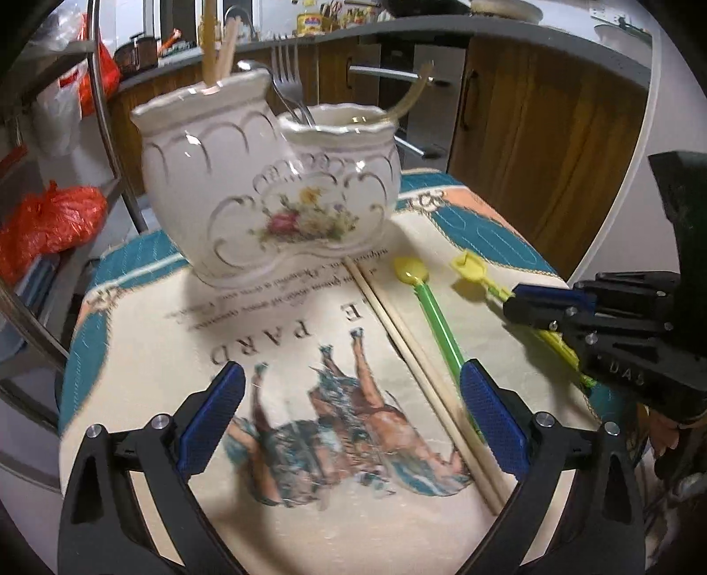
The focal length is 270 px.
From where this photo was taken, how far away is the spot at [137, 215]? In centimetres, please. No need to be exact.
60
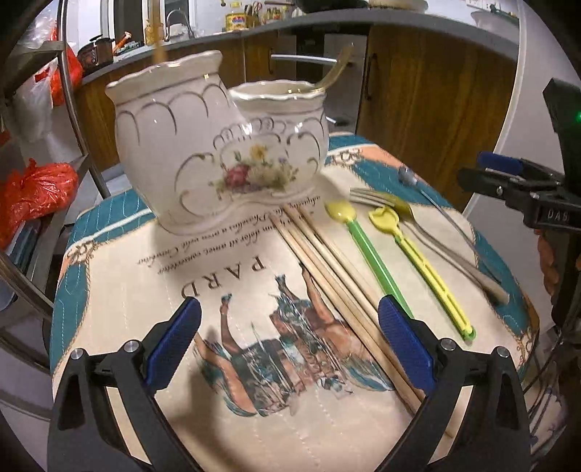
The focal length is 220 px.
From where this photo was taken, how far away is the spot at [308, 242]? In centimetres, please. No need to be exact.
17
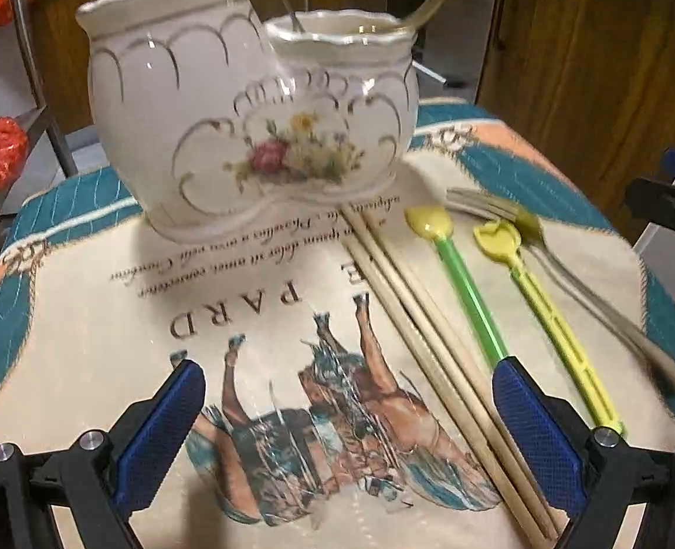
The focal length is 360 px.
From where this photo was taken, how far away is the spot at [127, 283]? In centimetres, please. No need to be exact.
17
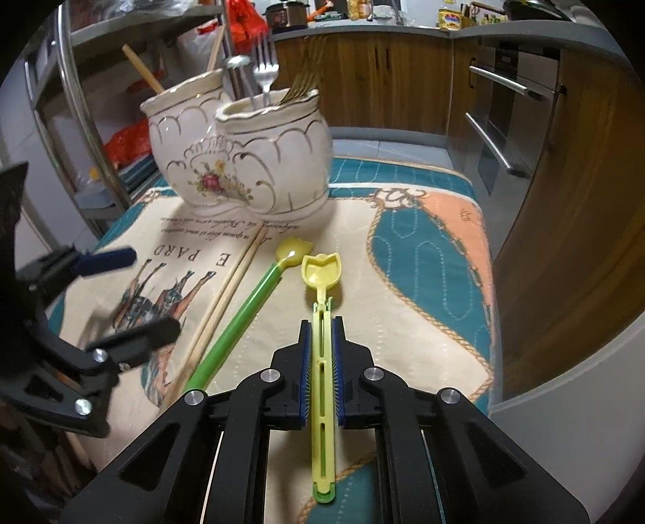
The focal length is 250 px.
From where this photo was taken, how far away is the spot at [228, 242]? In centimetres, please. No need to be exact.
20
